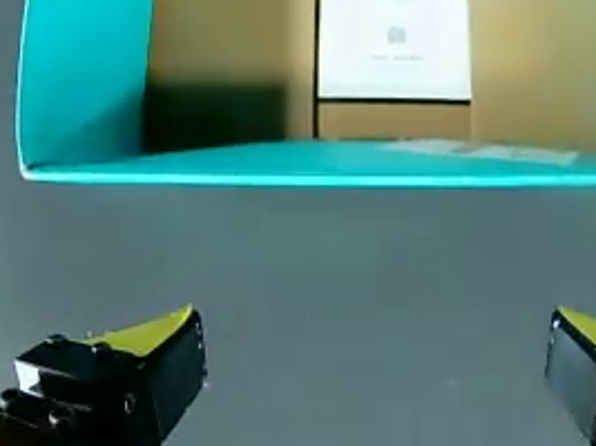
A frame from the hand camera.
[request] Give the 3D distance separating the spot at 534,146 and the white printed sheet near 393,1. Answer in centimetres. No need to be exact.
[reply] 15
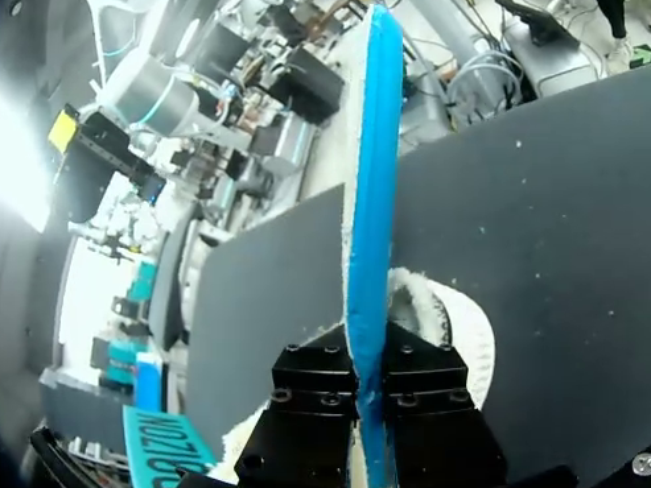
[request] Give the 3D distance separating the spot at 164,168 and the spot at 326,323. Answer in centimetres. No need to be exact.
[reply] 372
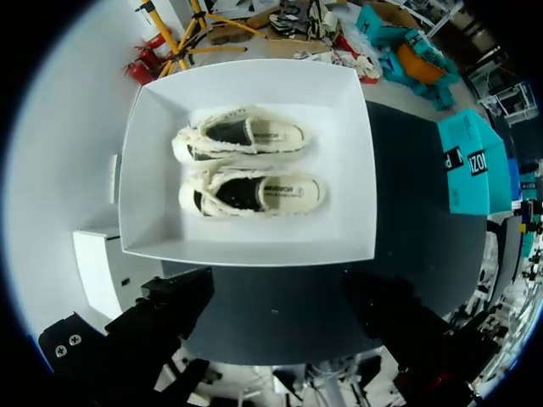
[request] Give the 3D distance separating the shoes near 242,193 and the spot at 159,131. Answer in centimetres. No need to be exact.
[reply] 22
